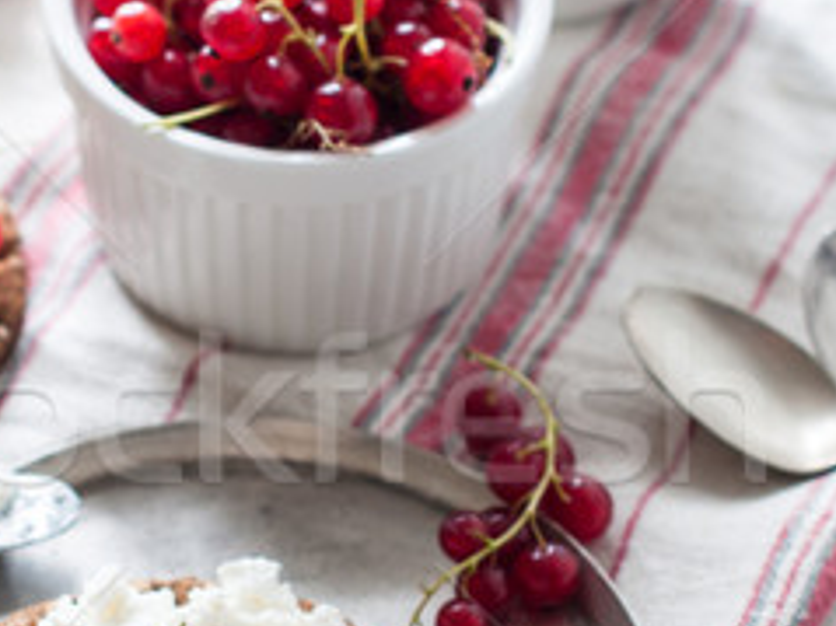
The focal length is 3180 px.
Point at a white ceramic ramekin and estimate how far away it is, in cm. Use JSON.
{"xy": [288, 201], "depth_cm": 52.7}
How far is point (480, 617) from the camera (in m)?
0.51
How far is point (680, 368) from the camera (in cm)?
55.1
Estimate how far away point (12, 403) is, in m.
0.55
